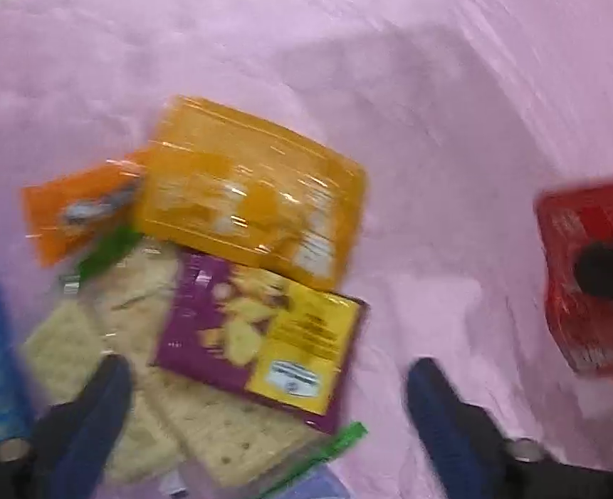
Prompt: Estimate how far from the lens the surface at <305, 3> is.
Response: approximately 19.0 cm

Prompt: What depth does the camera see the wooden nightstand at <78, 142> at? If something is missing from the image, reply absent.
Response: absent

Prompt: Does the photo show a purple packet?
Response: yes

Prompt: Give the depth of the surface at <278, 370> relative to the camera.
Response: approximately 14.8 cm

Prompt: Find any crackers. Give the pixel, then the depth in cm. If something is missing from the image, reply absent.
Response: <144, 407>, 14.6 cm

